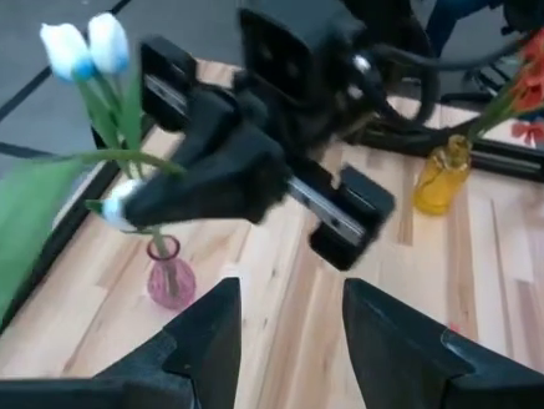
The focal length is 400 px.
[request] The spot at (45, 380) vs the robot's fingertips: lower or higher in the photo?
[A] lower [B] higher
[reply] A
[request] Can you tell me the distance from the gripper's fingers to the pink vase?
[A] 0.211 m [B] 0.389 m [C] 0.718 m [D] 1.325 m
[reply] B
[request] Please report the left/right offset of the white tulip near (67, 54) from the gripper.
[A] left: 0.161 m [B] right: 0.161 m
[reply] A
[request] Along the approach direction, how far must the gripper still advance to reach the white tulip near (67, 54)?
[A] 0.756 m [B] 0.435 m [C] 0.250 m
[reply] C
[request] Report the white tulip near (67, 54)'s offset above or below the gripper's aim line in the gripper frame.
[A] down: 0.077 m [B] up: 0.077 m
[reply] B
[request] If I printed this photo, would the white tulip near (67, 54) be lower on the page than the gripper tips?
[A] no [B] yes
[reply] A
